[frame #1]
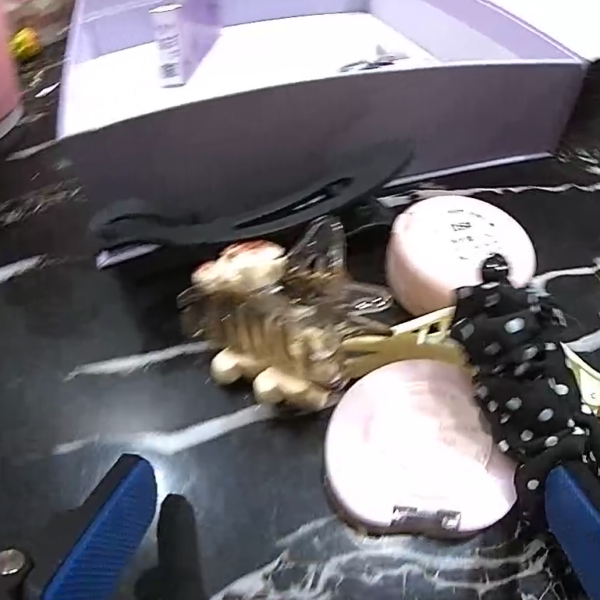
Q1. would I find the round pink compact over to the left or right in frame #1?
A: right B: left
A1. A

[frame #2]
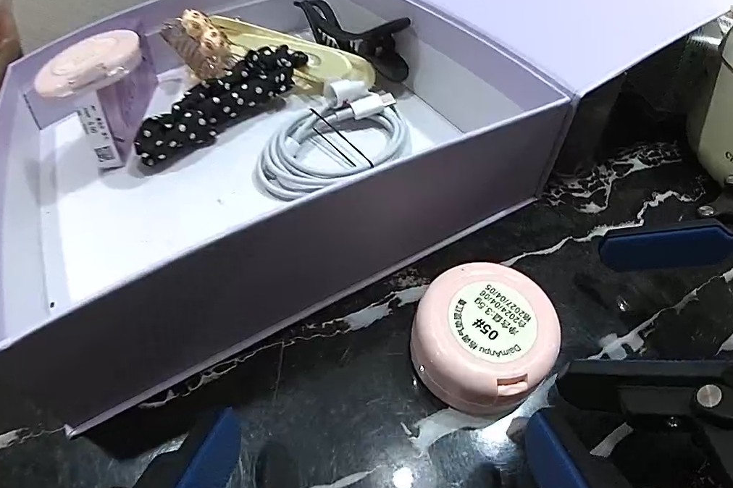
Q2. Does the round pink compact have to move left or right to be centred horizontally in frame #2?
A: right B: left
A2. B

